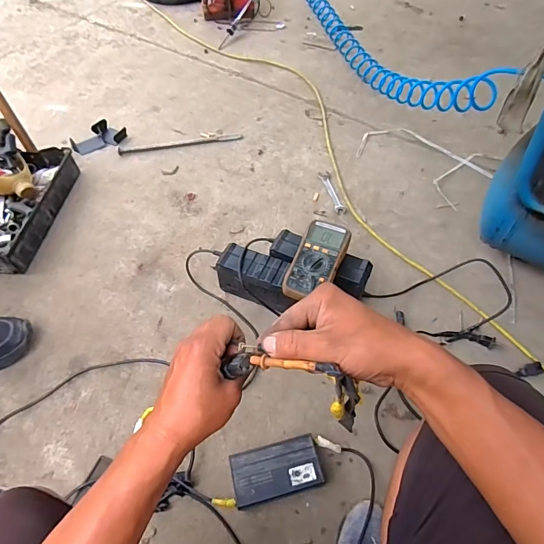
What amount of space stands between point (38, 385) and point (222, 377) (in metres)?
0.549

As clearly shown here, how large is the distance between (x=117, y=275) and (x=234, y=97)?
2.130 feet

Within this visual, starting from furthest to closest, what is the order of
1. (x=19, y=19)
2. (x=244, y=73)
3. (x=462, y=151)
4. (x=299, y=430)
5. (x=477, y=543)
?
(x=19, y=19) > (x=244, y=73) > (x=462, y=151) > (x=299, y=430) > (x=477, y=543)

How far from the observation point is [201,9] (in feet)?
4.473

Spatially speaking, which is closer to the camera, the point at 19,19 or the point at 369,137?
the point at 369,137

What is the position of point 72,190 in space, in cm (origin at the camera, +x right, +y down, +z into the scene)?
(-49.9, -20.4, 96.5)

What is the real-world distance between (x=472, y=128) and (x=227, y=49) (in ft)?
2.636

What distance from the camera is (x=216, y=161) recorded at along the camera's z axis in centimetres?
102.1

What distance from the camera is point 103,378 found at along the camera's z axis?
732mm

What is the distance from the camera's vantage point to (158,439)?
1.045 ft

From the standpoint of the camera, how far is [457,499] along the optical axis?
33.4 centimetres

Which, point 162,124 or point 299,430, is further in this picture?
point 162,124

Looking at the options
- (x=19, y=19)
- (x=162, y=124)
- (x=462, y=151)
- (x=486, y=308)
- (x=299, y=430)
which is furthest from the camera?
(x=19, y=19)

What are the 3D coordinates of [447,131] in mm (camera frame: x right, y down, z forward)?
(468, -375, 1029)

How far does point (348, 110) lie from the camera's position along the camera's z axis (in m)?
1.109

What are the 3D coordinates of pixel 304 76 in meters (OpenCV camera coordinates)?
(0.100, -0.601, 1.185)

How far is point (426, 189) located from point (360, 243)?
0.229 metres

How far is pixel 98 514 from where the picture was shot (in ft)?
0.936

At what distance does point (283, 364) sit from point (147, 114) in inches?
40.02

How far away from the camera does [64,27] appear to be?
4.470ft

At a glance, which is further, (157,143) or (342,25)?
(342,25)

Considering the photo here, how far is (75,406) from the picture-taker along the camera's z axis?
2.311ft

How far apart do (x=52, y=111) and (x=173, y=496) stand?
1092 mm
